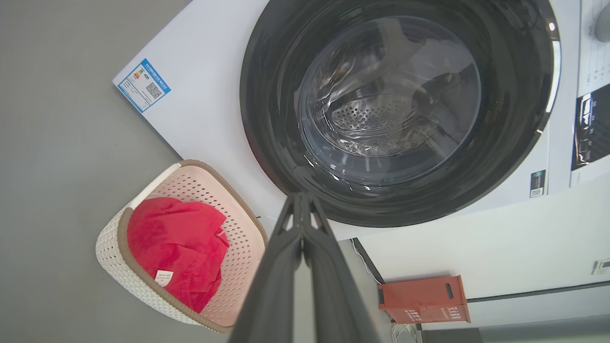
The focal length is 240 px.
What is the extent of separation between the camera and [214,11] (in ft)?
1.153

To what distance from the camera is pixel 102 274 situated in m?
0.377

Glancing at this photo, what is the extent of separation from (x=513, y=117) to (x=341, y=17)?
11.83 inches

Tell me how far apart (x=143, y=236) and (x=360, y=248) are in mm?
1213

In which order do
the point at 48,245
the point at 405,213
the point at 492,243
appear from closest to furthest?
the point at 48,245 < the point at 405,213 < the point at 492,243

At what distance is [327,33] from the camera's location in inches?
13.47

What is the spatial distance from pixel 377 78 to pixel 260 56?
203mm

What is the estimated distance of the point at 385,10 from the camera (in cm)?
31.0

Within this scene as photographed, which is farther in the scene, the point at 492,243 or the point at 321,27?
the point at 492,243

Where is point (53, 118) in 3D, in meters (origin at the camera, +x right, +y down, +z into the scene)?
(-0.435, -0.091, 0.376)

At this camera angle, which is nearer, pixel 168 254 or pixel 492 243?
pixel 168 254

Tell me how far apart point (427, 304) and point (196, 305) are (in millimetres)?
1425

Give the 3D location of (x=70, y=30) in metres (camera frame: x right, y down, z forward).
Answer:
(-0.476, -0.286, 0.433)

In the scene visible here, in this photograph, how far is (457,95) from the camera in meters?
0.372

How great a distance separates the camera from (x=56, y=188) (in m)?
0.357

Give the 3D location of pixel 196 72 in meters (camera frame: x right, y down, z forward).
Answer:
(-0.200, -0.183, 0.418)

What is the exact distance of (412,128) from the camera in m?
0.442

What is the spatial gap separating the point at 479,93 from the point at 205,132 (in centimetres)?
50.5

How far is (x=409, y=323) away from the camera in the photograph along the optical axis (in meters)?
1.535

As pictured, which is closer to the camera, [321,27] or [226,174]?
[321,27]

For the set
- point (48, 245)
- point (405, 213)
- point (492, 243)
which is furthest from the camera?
point (492, 243)

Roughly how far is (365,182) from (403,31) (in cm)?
28.0

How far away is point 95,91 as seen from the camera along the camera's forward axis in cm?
44.8
